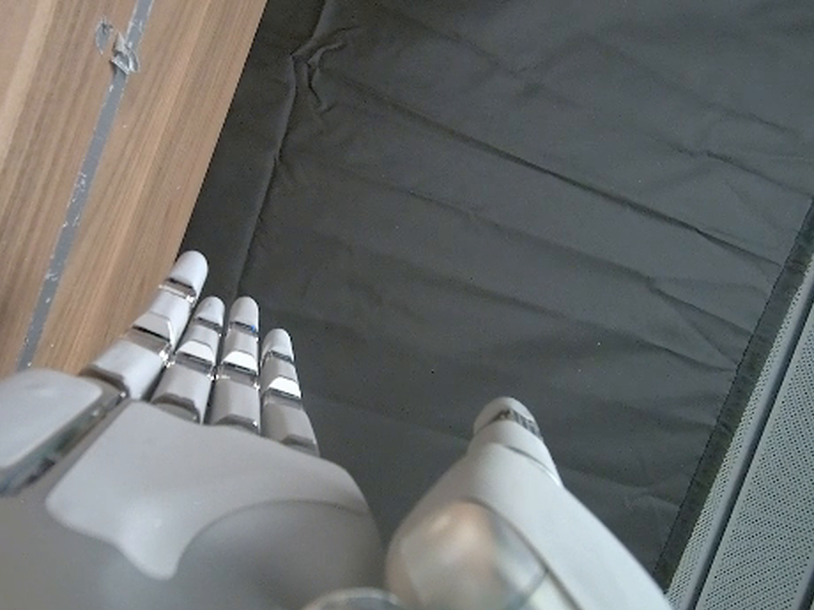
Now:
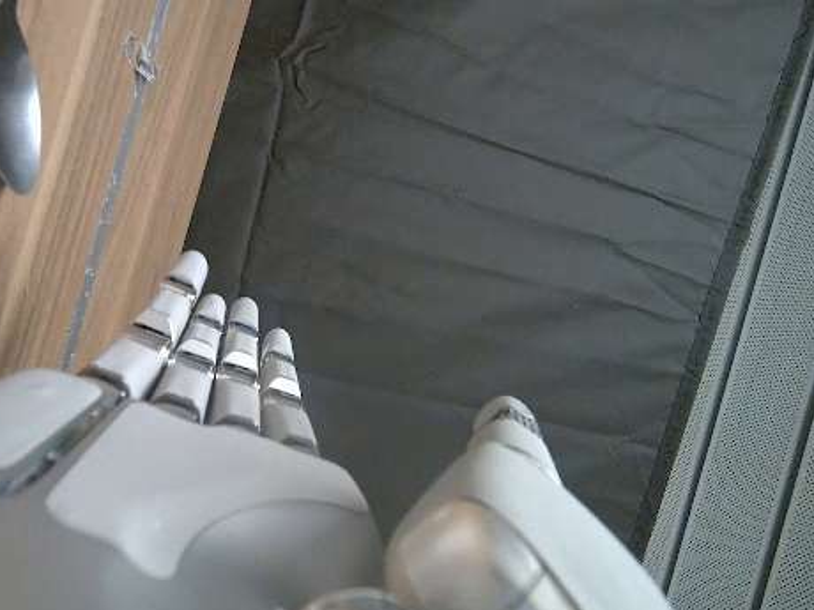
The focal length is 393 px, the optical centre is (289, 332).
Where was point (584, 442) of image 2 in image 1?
[598, 490]
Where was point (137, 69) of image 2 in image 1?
[112, 60]
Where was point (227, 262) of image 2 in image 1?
[225, 268]
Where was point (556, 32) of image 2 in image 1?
[599, 44]
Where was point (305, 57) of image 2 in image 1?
[321, 56]
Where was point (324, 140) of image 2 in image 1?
[337, 146]
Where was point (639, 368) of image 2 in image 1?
[666, 416]
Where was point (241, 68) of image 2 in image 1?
[254, 64]
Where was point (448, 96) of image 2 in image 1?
[474, 107]
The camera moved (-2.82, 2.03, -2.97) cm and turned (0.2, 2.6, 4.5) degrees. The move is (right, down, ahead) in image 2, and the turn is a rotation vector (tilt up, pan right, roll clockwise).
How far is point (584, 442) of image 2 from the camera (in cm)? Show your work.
Match in image 1: (598, 490)
Lens distortion: small, but non-square pixels can throw off triangulation
Estimated depth ≈ 64.5 cm
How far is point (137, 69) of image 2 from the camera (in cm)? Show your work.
Match in image 1: (112, 60)
Lens distortion: small, but non-square pixels can throw off triangulation
Estimated depth ≈ 26.9 cm
